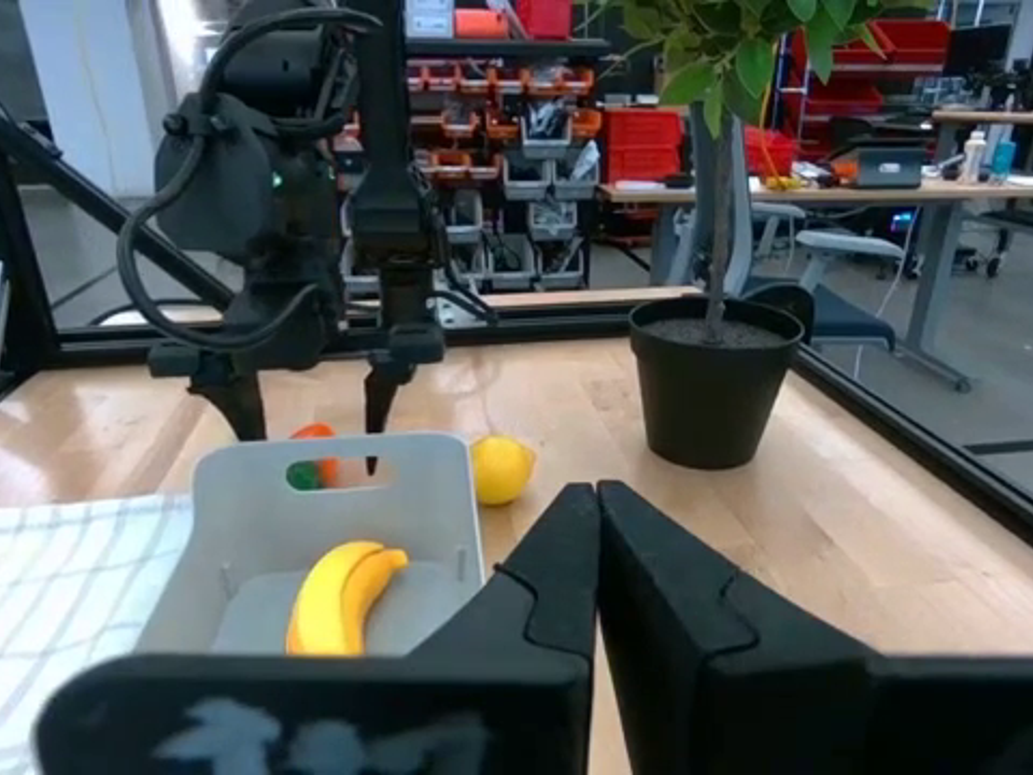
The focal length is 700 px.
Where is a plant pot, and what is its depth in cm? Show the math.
Pixel: (709, 384)
Edge pixels: (640, 383), (780, 383)
Size in the image = 780 − 640 = 140 px
Actual size ≈ 9.3 cm
Depth = focal length × actual size ÷ size in the image = 700 × 9.3 ÷ 140 = 46.5 cm
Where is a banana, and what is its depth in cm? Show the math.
Pixel: (356, 569)
Edge pixels: (303, 581), (367, 613)
Size in the image = √((367 − 303)² + (613 − 581)²) = 72 px
Actual size ≈ 3.3 cm
Depth = focal length × actual size ÷ size in the image = 700 × 3.3 ÷ 72 = 32.1 cm
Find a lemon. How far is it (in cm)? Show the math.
Pixel: (504, 459)
Edge pixels: (503, 438), (503, 502)
Size in the image = 502 − 438 = 64 px
Actual size ≈ 4.1 cm
Depth = focal length × actual size ÷ size in the image = 700 × 4.1 ÷ 64 = 44.8 cm
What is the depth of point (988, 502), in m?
0.440
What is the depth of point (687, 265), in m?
2.118
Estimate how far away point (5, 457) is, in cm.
50.8
